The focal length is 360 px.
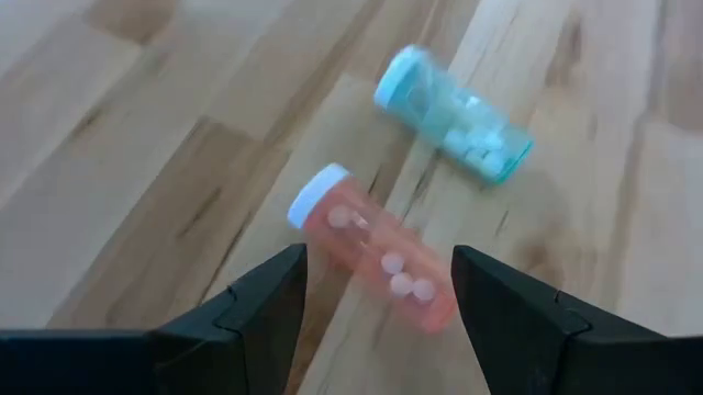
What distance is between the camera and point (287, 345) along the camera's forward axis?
0.274ft

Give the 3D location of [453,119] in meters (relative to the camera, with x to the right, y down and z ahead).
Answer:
(0.039, -0.032, 0.139)

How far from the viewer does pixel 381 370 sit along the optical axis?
0.122 metres

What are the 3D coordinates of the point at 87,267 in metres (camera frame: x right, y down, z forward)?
(-0.098, 0.024, 0.129)

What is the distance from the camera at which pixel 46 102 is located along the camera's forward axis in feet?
0.496

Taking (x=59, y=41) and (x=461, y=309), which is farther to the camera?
(x=59, y=41)

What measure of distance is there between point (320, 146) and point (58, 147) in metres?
0.107

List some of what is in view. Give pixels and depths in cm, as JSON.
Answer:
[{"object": "pink bottle", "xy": [379, 263], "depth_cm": 13.4}]

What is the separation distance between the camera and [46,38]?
162 mm

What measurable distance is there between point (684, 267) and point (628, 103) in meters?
0.076

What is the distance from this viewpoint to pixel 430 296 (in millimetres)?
131

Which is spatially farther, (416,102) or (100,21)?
(100,21)

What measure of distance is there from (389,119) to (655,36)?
5.83 inches

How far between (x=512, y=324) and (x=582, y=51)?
0.531ft

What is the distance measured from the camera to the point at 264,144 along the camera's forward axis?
14.9cm

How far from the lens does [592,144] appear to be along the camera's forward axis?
0.156 meters

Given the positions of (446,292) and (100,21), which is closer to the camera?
(446,292)

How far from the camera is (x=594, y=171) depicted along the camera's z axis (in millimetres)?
151
